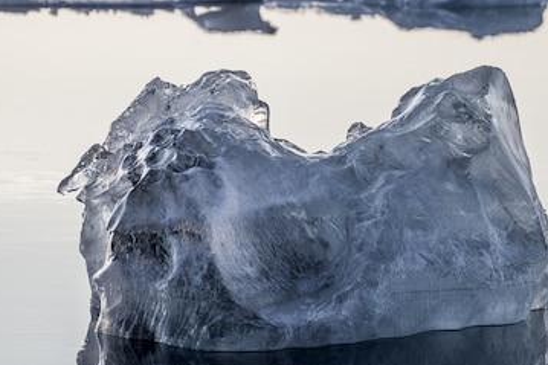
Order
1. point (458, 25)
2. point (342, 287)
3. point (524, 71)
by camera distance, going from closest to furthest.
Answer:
point (342, 287), point (524, 71), point (458, 25)

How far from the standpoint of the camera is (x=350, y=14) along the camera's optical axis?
676 inches

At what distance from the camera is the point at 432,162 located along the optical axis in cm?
674

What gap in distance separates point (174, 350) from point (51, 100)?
18.7 ft

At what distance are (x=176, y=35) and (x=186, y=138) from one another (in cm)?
875

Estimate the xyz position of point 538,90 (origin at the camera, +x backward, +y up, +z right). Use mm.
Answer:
(-12145, 611, 1759)

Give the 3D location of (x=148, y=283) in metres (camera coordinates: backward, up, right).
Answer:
(-6.35, -0.35, -0.43)

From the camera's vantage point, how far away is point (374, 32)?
1553cm

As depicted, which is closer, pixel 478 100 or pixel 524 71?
pixel 478 100

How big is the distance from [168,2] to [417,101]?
11.1m

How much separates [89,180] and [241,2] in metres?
11.4

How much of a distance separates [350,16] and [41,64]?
4.27m

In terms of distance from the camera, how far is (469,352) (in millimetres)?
6314

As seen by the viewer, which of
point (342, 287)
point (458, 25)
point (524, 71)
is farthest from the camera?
point (458, 25)

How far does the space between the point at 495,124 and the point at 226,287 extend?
1351mm

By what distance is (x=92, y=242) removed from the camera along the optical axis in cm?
688

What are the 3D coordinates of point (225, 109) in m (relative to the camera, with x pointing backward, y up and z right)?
(-6.92, 0.28, -0.18)

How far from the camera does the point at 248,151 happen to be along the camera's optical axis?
6.58m

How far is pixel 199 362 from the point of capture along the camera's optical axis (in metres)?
6.19

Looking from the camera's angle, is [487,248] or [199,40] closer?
[487,248]

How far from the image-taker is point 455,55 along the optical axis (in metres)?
13.8

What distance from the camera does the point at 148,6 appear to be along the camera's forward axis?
696 inches

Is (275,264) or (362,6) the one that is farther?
(362,6)
